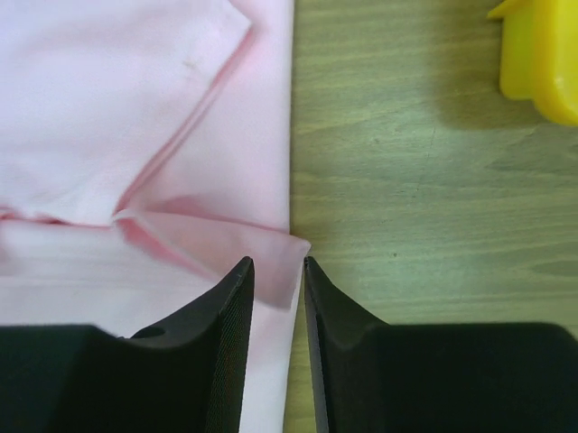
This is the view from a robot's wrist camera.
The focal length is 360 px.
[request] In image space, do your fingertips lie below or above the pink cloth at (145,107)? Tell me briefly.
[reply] The fingertips appear below the pink cloth at (145,107) in the picture.
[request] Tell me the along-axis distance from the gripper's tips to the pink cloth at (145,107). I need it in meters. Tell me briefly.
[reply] 0.073 m ahead.
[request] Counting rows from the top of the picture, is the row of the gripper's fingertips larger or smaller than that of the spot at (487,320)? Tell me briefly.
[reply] The row number is smaller for the gripper's fingertips.
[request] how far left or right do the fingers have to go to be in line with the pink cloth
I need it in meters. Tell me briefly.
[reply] Just about 0.065 m left.
